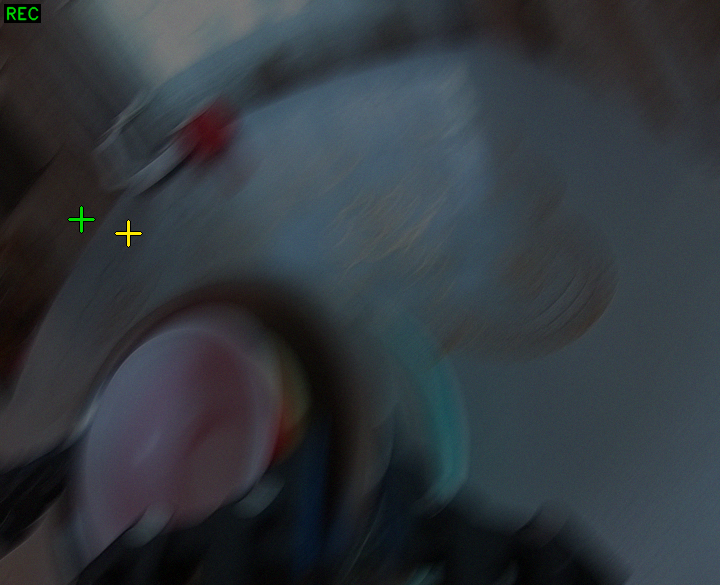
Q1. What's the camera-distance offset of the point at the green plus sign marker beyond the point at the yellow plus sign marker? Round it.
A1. 75 cm.

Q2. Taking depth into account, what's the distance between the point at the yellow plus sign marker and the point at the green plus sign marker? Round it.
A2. 117 cm.

